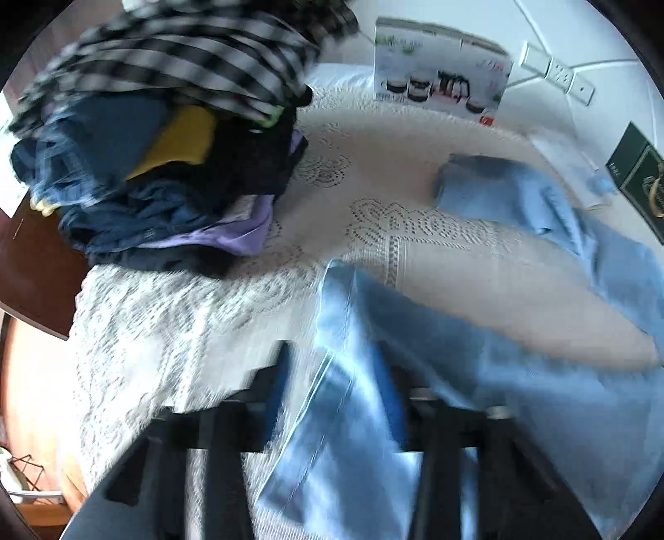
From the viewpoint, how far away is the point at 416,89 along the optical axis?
0.28 meters

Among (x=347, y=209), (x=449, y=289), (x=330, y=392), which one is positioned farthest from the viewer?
(x=347, y=209)

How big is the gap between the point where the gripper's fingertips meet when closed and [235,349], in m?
0.10

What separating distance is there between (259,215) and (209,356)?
0.12 metres

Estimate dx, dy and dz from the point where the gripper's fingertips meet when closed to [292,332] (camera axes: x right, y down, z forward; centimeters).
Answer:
(-2.8, 0.5, 6.0)

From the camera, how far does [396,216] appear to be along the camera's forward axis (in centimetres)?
23.1

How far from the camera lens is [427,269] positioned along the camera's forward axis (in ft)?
0.68

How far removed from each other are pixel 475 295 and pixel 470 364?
0.214 feet

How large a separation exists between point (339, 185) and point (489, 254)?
0.543 feet

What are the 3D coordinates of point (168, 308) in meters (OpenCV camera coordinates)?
(-0.139, 0.024, 0.187)

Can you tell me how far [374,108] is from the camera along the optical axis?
318 millimetres

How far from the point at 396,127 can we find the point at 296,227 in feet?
0.69

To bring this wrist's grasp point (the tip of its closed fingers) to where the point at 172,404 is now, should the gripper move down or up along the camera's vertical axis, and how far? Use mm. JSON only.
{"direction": "down", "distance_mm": 61}

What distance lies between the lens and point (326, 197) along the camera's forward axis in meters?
0.24

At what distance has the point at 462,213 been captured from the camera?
22.4 cm

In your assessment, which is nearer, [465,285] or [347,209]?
[465,285]

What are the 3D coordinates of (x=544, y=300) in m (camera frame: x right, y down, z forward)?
(0.212, 0.020, 0.187)

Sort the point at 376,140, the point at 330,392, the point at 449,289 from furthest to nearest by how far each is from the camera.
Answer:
the point at 376,140
the point at 449,289
the point at 330,392

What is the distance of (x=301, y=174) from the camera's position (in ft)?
0.85

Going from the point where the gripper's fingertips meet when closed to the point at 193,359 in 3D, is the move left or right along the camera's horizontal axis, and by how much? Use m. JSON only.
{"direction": "left", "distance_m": 0.106}

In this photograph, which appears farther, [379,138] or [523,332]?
[379,138]

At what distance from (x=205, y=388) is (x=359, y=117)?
1.201 ft

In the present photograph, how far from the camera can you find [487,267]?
0.672 ft

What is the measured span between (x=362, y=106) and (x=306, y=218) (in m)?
0.23

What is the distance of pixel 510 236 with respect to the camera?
21.7 cm

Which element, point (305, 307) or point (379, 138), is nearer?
point (305, 307)

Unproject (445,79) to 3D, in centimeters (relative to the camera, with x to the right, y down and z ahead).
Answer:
(16.5, -28.7, 25.4)
